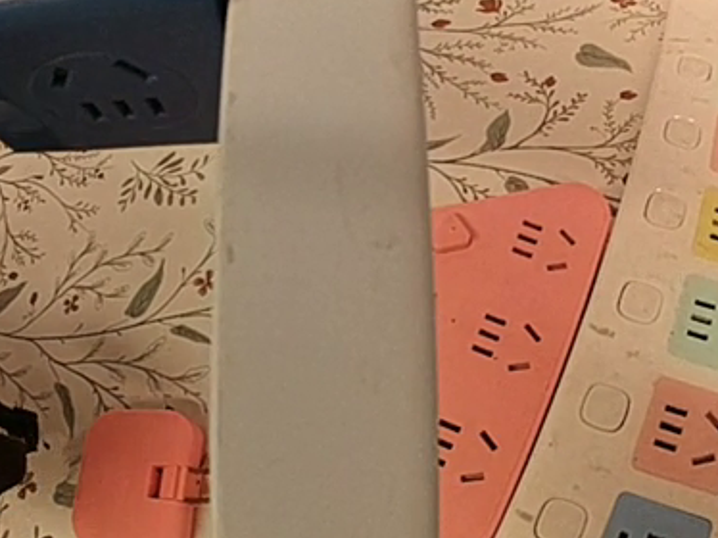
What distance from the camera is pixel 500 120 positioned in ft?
1.05

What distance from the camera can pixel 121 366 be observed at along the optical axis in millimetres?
308

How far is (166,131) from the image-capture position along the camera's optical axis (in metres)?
0.11

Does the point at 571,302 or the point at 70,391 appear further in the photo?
the point at 70,391

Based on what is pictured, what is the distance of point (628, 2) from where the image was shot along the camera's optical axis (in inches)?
13.39

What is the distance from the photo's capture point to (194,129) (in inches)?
4.47

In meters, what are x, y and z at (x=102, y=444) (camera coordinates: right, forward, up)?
(-0.114, 0.270, -0.079)

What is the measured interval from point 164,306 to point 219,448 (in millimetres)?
262

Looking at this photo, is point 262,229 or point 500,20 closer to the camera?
point 262,229

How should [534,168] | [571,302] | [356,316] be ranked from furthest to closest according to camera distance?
[534,168], [571,302], [356,316]

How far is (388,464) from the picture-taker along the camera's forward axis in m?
0.07

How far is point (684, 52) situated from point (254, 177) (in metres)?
0.27

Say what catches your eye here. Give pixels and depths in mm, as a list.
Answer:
- long pale grey socket strip [321, 202]: 78 mm
- bar [327, 281]: 76 mm

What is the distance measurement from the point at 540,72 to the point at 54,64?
288 mm

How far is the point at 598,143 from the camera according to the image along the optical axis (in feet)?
0.98

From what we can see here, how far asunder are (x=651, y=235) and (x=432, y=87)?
15.8 centimetres

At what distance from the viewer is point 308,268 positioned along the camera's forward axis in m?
0.08

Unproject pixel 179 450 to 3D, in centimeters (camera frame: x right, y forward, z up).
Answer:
(-7.4, 25.9, -7.6)
